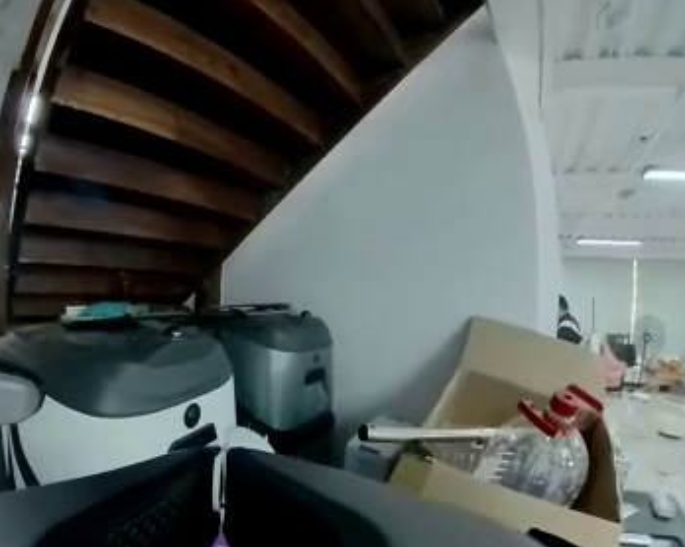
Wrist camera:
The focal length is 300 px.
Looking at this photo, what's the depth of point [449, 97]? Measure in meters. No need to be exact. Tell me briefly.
I'd say 1.3 meters.
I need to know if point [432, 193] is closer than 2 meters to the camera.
Yes.
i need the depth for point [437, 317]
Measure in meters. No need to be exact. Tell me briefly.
Point [437, 317] sits about 1.3 meters away.
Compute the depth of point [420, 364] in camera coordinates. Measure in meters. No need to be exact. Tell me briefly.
1.3 meters, roughly.
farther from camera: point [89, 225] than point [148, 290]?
No.
